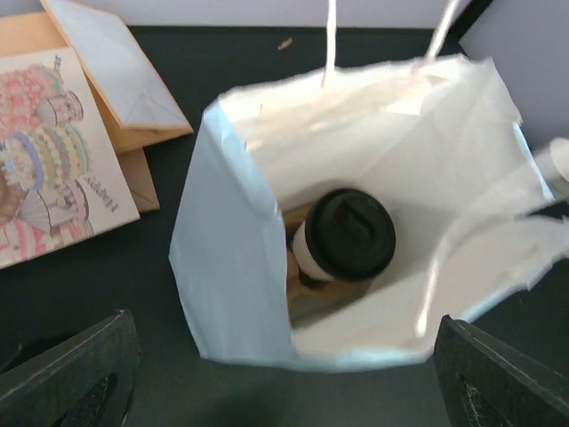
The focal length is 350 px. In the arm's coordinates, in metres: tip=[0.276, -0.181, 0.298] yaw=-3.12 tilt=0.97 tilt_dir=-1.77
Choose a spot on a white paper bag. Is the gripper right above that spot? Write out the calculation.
White paper bag: pixel (227, 268)
Going straight down, the gripper lands at: (198, 380)
Error right in the picture: about -0.007 m, ignoring height (the point only appears right of the landing spot because of the viewpoint)
Error up in the picture: about 0.051 m
Picture right, in the arm's axes = (cos(yaw), sin(yaw)) = (cos(-3.12), sin(-3.12)) = (-1.000, -0.022)
Picture up, in the arm's axes = (-sin(yaw), cos(yaw)) = (0.022, -1.000)
Move = error right * picture right + error up * picture up = -0.007 * (-1.000, -0.022) + 0.051 * (0.022, -1.000) = (0.008, -0.051) m
Goal = tip + move = (0.276, -0.181) + (0.008, -0.051) = (0.284, -0.232) m
Distance to move = sqrt(0.008^2 + (-0.051)^2) = 0.052 m
Lined up (within 0.02 m)? 0.052 >= 0.02, so no
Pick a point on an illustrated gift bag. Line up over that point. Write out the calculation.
Illustrated gift bag: pixel (53, 151)
Going straight down, the gripper lands at: (198, 380)
Error right in the picture: about -0.176 m
Error up in the picture: about 0.204 m
Picture right, in the arm's axes = (cos(yaw), sin(yaw)) = (cos(-3.12), sin(-3.12)) = (-1.000, -0.022)
Picture up, in the arm's axes = (-sin(yaw), cos(yaw)) = (0.022, -1.000)
Move = error right * picture right + error up * picture up = -0.176 * (-1.000, -0.022) + 0.204 * (0.022, -1.000) = (0.180, -0.200) m
Goal = tip + move = (0.276, -0.181) + (0.180, -0.200) = (0.456, -0.381) m
Distance to move = sqrt(0.180^2 + (-0.200)^2) = 0.269 m
Already lined up (within 0.02 m)? 0.269 >= 0.02, so no
